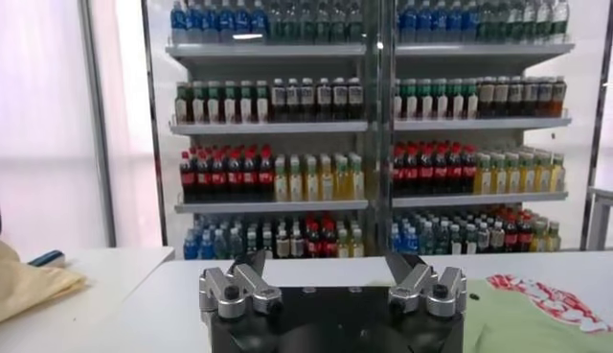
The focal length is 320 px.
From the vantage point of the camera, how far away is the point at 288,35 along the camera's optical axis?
1428 mm

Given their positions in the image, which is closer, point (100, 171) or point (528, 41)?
point (528, 41)

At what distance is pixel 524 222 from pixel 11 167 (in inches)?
118.41

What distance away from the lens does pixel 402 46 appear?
1452 millimetres

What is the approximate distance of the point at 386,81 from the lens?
132.5 centimetres

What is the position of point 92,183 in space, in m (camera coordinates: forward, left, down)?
(2.059, 1.408, 0.013)

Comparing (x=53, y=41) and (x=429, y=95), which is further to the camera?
(x=53, y=41)

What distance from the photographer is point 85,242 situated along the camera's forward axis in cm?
212.4

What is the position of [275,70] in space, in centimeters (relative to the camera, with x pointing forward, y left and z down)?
(165.8, 16.4, -58.2)

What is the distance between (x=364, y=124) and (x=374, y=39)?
0.358 m

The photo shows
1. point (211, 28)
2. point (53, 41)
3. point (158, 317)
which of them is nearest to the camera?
point (158, 317)

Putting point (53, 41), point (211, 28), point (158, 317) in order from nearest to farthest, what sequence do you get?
point (158, 317) < point (211, 28) < point (53, 41)

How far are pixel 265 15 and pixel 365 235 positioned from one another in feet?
3.639

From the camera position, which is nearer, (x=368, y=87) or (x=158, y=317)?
(x=158, y=317)

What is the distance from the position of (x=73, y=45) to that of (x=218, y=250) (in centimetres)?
158.5

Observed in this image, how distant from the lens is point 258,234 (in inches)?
61.34

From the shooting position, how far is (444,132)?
175.9cm

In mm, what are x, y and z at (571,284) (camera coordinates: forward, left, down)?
(560, -474, 183)

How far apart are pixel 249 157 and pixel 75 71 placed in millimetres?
1381

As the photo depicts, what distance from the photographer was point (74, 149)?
2.014 m

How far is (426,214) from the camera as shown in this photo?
5.505 ft

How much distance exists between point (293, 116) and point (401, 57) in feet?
1.956

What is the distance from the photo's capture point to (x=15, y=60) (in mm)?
1894
